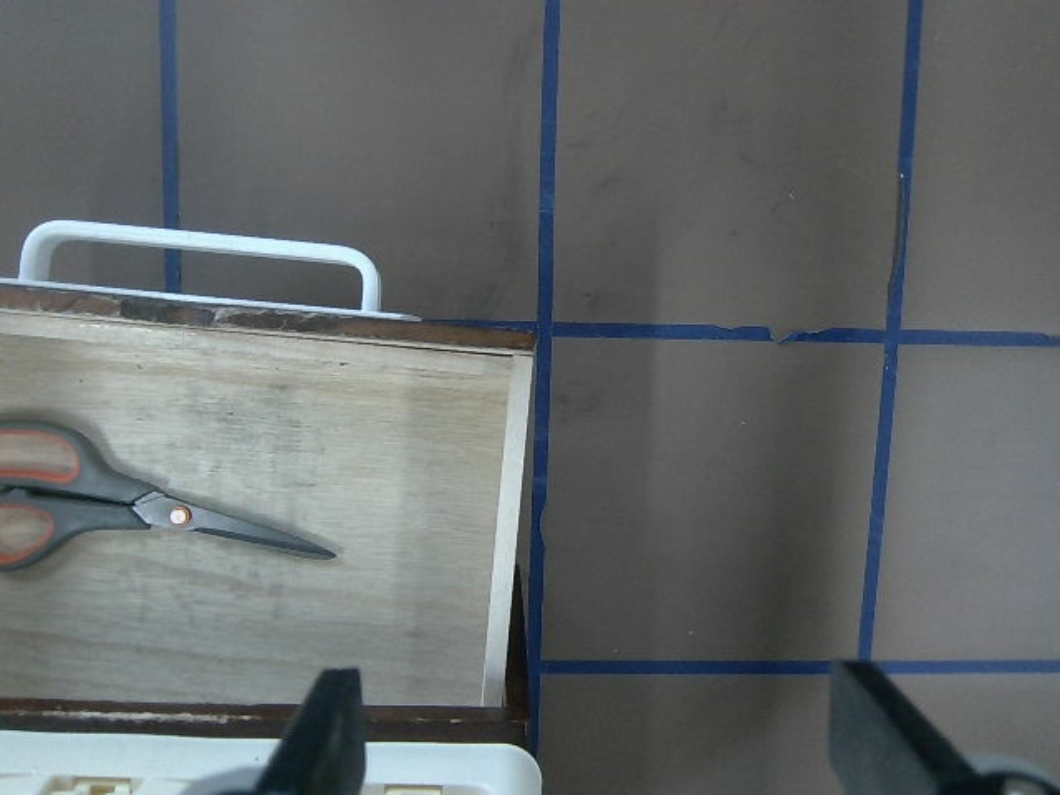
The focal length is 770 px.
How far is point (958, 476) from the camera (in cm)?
53.9
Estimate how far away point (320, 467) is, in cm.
39.4
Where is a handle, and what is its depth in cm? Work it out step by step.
Position in the image: (45, 456)
Opposite edges: (71, 493), (80, 434)
Size in the image = √((80 - 71)² + (493 - 434)²) = 60 px
Physical size ≈ 3.0 cm
Depth = focal length · physical size / size in the image = 770 · 3.0 / 60 = 38.5 cm
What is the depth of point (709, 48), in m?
0.498
